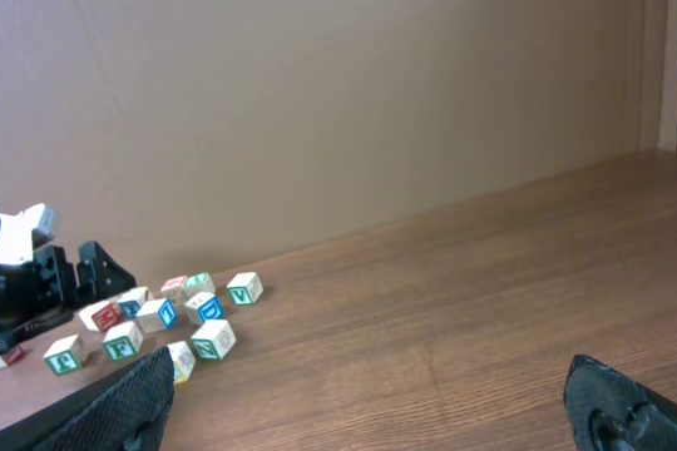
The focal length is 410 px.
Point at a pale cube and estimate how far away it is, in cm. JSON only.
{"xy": [65, 356], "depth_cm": 47.5}
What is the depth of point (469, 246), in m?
0.522
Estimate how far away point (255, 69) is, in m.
0.542
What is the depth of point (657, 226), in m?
0.458
